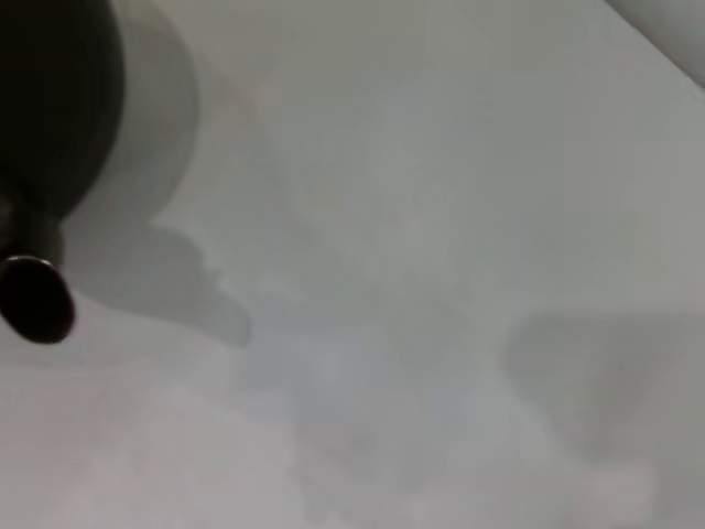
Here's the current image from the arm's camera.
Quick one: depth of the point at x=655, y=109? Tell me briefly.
The point at x=655, y=109 lies at roughly 26 cm from the camera.
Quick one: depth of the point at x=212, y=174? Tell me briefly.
The point at x=212, y=174 lies at roughly 23 cm from the camera.
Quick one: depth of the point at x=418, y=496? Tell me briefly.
The point at x=418, y=496 lies at roughly 21 cm from the camera.
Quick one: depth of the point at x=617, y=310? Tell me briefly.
The point at x=617, y=310 lies at roughly 23 cm from the camera.
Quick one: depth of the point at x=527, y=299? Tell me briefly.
The point at x=527, y=299 lies at roughly 23 cm from the camera.
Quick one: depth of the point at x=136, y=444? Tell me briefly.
The point at x=136, y=444 lies at roughly 20 cm from the camera.
